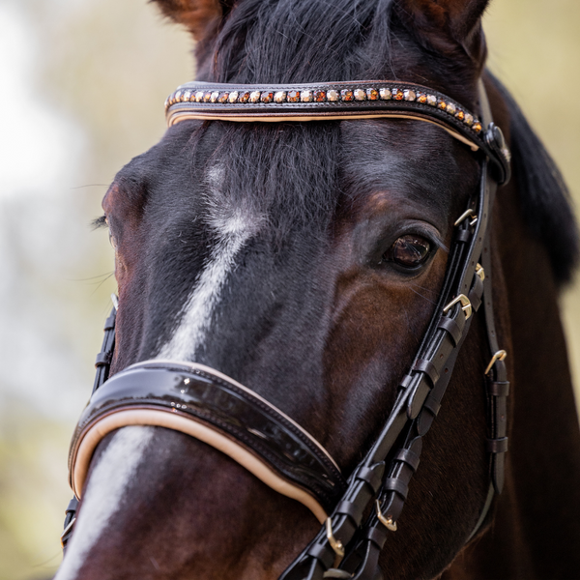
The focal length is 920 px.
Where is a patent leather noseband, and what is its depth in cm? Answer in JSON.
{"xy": [214, 426], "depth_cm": 59.3}
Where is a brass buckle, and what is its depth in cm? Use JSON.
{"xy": [334, 541], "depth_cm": 60.2}
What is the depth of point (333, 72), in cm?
71.8
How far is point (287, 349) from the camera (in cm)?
62.9
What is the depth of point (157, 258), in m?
0.67
